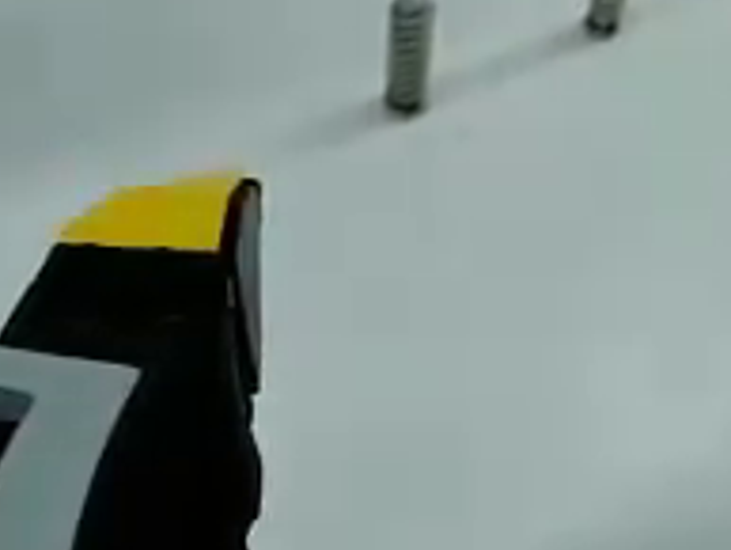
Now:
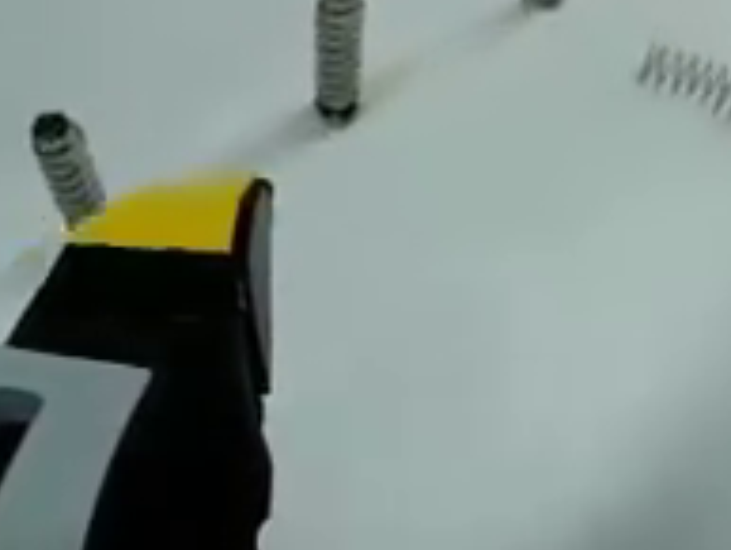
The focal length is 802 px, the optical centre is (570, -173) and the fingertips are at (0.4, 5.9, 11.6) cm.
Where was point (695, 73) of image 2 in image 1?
out of view
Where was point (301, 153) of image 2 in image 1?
[555, 66]
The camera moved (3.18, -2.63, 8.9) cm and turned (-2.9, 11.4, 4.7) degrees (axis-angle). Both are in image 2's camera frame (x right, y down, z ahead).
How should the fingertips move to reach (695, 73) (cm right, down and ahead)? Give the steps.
Same point in image 1: out of view, so can't triangulate
Depth ~ 30.8 cm
Right of the camera ~ 5.0 cm
Down from the camera ~ 9.9 cm
Offset = (right, down, depth) - fingertips = (5.0, 9.9, 30.8) - (0.4, 5.9, 11.6) = (4.6, 4.0, 19.2) cm
If I closed now, would that point be between the fingertips? no
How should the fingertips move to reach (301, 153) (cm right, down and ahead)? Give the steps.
Same point in image 1: (555, 66)
Lens distortion: too large to triangulate
Depth ~ 24.2 cm
Right of the camera ~ -9.0 cm
Down from the camera ~ 10.9 cm
Offset = (right, down, depth) - fingertips = (-9.0, 10.9, 24.2) - (0.4, 5.9, 11.6) = (-9.4, 5.0, 12.6) cm
If I closed now, would that point be between the fingertips? no
